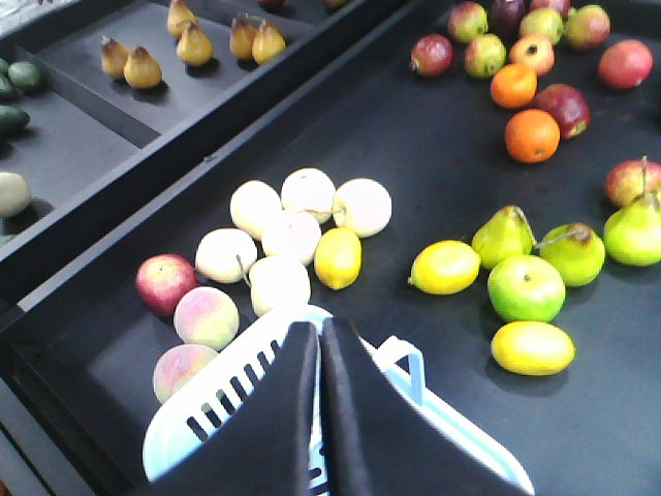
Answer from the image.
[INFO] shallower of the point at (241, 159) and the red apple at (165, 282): red apple at (165, 282)
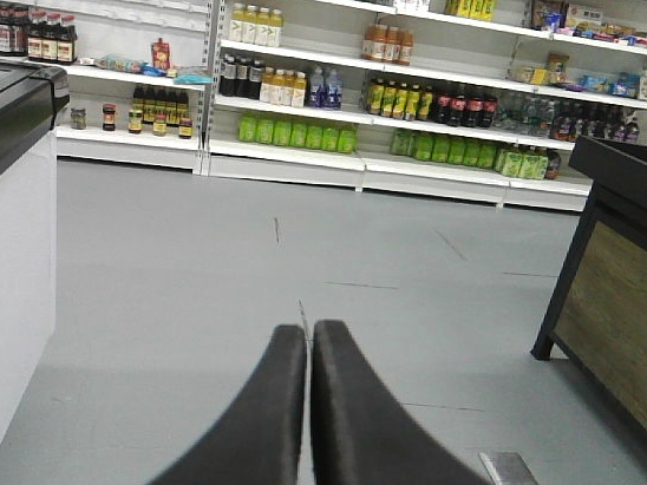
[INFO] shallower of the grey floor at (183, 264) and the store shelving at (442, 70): grey floor
